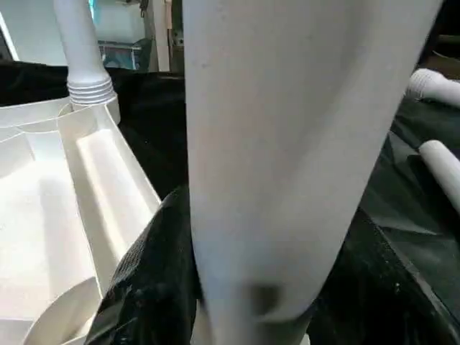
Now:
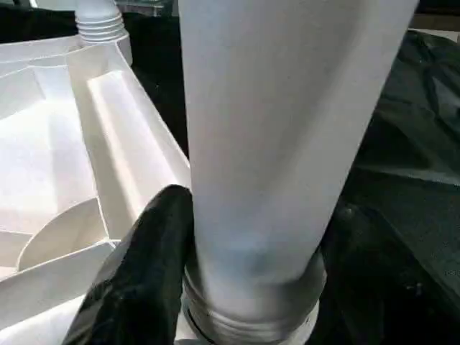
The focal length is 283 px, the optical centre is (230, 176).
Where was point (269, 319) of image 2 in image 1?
out of view
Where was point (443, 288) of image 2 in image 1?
on the gripper
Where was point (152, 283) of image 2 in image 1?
on the gripper
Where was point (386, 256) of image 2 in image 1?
on the gripper
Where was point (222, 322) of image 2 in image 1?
out of view
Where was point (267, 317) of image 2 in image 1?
out of view
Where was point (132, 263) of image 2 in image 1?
on the gripper
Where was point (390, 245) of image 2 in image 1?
on the gripper
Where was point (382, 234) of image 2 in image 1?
on the gripper
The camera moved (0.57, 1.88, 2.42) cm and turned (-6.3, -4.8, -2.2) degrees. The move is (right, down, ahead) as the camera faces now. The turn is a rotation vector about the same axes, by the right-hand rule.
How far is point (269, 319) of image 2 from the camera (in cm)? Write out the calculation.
Match in image 1: out of view, so can't triangulate
Depth by eye ~ 7.7 cm
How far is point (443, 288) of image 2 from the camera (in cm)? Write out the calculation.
Match in image 1: it moves with the camera, so can't triangulate
Depth by eye ~ 5.5 cm
